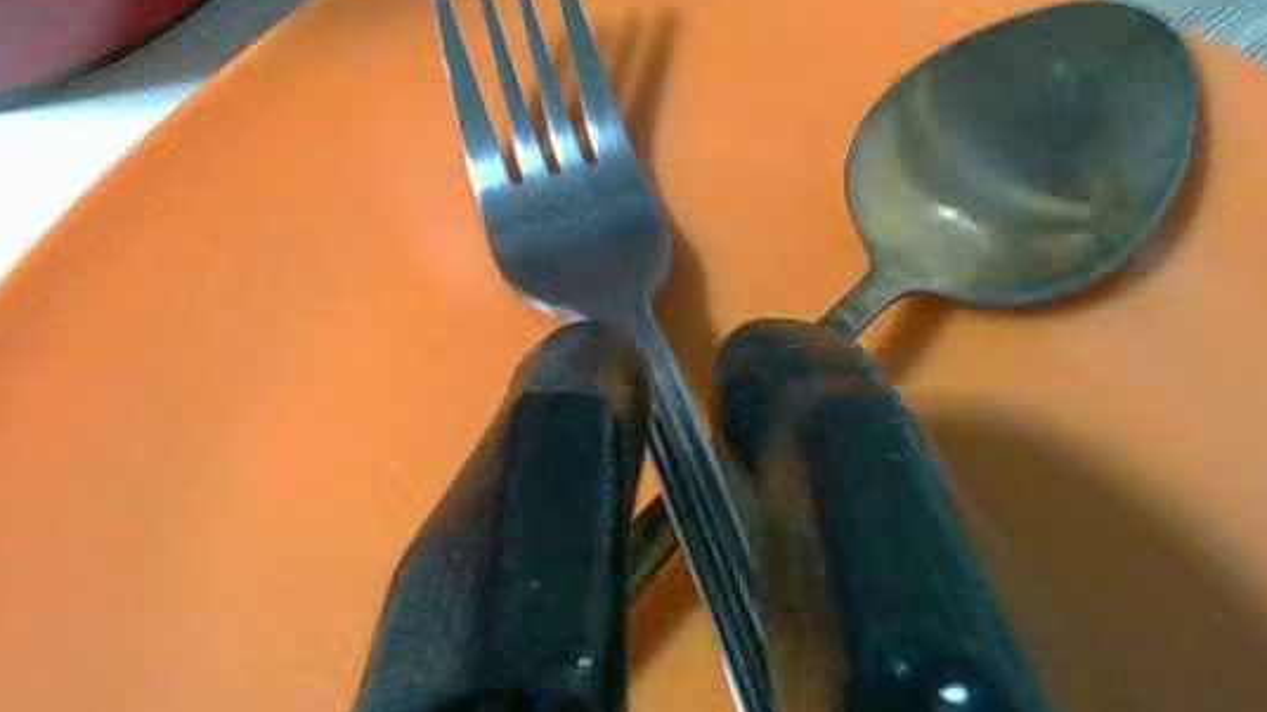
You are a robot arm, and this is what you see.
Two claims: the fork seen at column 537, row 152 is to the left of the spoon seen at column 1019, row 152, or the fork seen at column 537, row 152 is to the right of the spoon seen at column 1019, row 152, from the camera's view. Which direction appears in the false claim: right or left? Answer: right
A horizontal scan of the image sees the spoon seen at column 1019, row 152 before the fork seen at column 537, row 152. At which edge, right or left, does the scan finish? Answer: left
